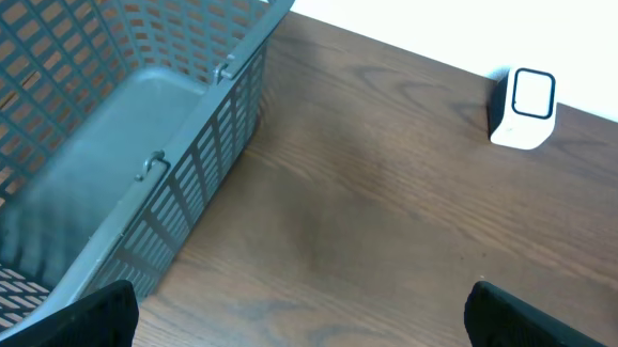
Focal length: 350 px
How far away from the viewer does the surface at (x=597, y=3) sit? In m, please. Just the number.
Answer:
0.539
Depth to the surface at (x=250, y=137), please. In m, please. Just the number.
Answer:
0.579
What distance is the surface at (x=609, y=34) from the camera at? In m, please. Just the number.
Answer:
0.569
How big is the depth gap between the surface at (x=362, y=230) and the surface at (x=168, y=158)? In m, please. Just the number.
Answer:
0.284
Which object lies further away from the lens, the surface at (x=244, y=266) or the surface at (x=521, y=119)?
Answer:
surface at (x=521, y=119)
